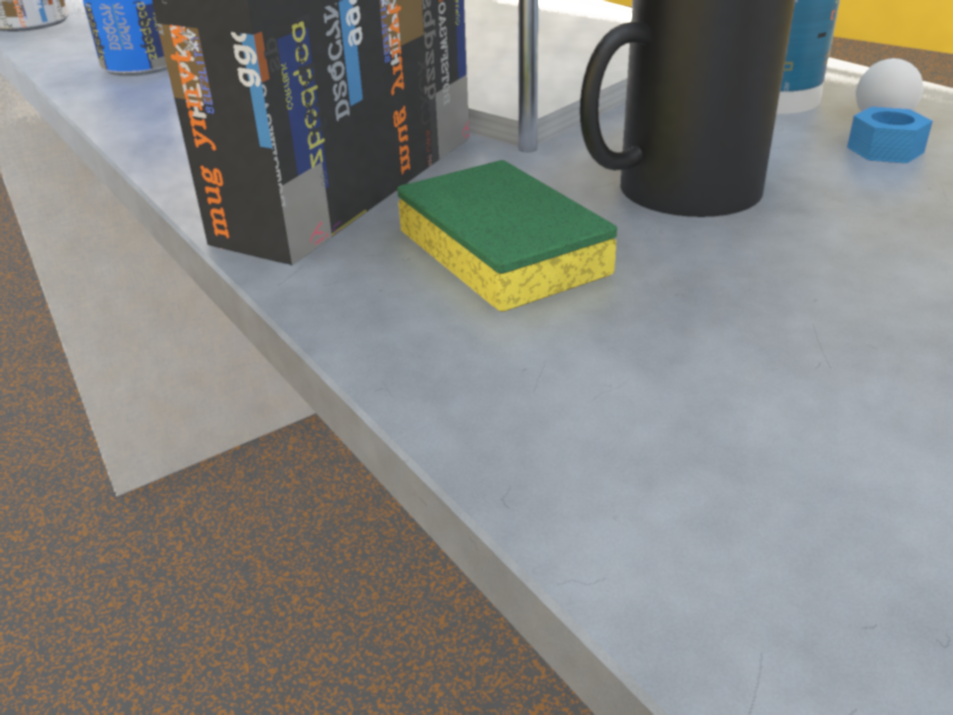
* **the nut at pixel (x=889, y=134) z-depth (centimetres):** 51.7
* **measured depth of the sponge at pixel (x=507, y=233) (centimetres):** 40.4
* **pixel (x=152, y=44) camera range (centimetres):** 71.1
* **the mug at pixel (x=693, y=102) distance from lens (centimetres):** 43.9
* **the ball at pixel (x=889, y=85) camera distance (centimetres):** 55.4
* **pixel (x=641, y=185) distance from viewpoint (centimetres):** 47.9
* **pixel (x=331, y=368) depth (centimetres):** 36.4
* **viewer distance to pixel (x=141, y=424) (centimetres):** 134.4
